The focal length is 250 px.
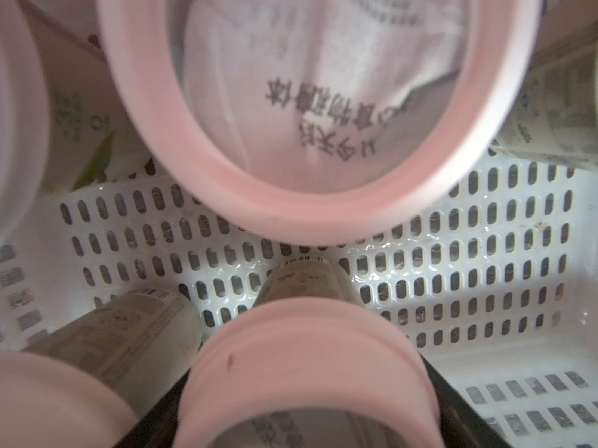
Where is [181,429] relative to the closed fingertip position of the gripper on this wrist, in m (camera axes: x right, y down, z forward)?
(-0.029, -0.009, -0.041)

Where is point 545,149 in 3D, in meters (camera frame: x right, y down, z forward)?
(0.083, -0.024, 0.081)

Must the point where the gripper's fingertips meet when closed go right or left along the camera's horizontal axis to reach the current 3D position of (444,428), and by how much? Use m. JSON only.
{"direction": "right", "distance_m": 0.034}

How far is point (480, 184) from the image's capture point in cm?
11.8

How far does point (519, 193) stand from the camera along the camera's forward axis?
0.389 ft

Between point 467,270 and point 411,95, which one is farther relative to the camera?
point 467,270

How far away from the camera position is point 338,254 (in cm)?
12.9

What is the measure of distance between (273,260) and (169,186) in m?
0.060

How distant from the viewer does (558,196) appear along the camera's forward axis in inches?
4.66

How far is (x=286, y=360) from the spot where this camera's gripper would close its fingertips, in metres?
0.051

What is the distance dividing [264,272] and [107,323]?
0.065 metres

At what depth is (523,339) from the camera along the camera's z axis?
13.9 centimetres

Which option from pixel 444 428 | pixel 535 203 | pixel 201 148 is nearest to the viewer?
pixel 201 148

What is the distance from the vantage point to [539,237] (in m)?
0.123

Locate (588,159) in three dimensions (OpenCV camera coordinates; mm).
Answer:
(81, -17, 67)

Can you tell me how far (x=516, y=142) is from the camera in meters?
0.092

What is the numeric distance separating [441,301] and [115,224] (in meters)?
0.173

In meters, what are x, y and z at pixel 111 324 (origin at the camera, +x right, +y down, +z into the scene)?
(-0.071, 0.036, 0.099)

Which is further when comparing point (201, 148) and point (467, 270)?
point (467, 270)

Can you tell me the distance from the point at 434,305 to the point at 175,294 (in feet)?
0.452

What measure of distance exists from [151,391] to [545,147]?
156 millimetres

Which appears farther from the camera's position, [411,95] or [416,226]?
[416,226]

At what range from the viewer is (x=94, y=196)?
12.7 cm

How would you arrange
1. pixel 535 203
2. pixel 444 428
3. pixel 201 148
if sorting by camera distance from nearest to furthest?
pixel 201 148 < pixel 444 428 < pixel 535 203

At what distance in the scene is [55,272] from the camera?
0.436ft

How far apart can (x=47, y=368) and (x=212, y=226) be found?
7.2cm

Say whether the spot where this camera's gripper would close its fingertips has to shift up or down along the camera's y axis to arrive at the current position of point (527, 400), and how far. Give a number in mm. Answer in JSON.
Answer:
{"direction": "down", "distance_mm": 33}
